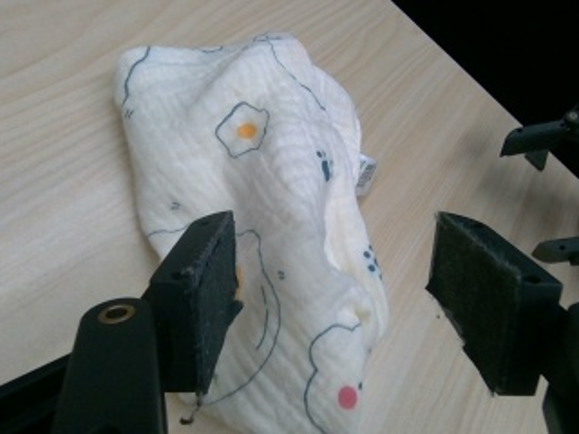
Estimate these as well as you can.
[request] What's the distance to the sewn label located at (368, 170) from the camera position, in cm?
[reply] 25.1 centimetres
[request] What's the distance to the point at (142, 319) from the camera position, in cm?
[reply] 6.7 centimetres
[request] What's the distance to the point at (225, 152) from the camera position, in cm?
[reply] 18.0 centimetres
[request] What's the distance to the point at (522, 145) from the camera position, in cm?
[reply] 27.7 centimetres
